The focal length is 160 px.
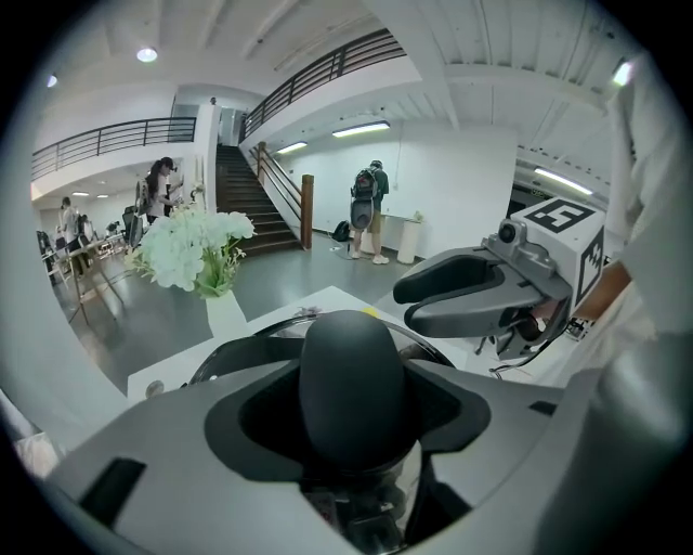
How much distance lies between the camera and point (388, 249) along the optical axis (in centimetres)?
321.2

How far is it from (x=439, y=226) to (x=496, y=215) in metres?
0.959

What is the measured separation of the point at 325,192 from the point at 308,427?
444.3cm

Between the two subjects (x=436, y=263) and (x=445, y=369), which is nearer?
(x=445, y=369)

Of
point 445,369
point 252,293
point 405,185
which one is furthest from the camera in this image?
point 405,185

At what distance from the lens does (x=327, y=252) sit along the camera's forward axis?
285.2cm

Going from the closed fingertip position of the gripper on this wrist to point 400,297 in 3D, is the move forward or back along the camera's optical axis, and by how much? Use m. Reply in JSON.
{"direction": "forward", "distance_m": 0.033}

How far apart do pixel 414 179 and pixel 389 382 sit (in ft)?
10.794

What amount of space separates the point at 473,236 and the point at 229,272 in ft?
10.075

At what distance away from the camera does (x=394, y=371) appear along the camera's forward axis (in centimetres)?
9.5

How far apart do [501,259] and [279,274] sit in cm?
209.5

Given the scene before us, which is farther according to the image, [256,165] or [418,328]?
[256,165]

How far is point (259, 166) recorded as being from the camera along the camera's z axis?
10.818ft

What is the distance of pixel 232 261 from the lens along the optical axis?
238mm

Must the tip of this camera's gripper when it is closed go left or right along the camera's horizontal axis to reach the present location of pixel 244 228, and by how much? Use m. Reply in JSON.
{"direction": "left", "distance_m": 0.167}

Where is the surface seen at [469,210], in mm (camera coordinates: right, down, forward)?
(1928, -1119, 2173)

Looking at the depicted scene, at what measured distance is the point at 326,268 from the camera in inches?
88.46

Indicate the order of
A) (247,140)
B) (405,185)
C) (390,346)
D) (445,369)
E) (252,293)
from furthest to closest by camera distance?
(247,140), (405,185), (252,293), (390,346), (445,369)

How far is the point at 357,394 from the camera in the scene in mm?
79

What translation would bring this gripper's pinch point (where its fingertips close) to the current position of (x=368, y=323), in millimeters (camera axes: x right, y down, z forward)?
(6, -22, 8)

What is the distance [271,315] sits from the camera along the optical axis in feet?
1.709

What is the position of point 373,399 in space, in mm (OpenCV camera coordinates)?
(13, 65, 78)

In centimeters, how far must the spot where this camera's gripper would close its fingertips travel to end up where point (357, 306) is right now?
52.5

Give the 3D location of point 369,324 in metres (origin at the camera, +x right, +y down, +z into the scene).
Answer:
(0.015, 0.032, 0.117)

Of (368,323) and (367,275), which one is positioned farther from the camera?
(367,275)

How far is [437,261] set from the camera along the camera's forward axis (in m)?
0.145

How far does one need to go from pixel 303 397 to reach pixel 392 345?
0.066 m
